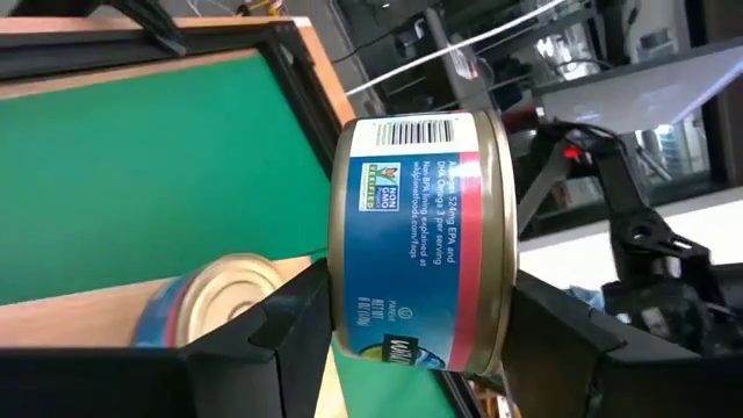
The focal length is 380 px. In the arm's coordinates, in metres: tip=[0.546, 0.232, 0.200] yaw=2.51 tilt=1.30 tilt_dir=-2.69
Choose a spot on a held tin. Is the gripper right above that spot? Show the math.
Held tin: pixel (420, 238)
Going straight down, the gripper lands at: (60, 373)
Error right in the image ≈ -0.021 m (measured parallel to the ground, though from here the point appears right of the landing spot)
Error up in the image ≈ -0.003 m
Image right, in the arm's axes = (cos(yaw), sin(yaw)) = (cos(2.51), sin(2.51)) = (-0.807, 0.590)
Image up, in the arm's axes = (-sin(yaw), cos(yaw)) = (-0.590, -0.807)
Move = error right × image right + error up × image up = -0.021 × (-0.807, 0.590) + (-0.003) × (-0.590, -0.807) = (0.019, -0.010) m
Goal = tip + move = (0.546, 0.232) + (0.019, -0.010) = (0.565, 0.222) m
Length of the move = √(0.019² + (-0.010)²) = 0.021 m
Lined up (within 0.02 m)? 0.021 ≥ 0.02, so no
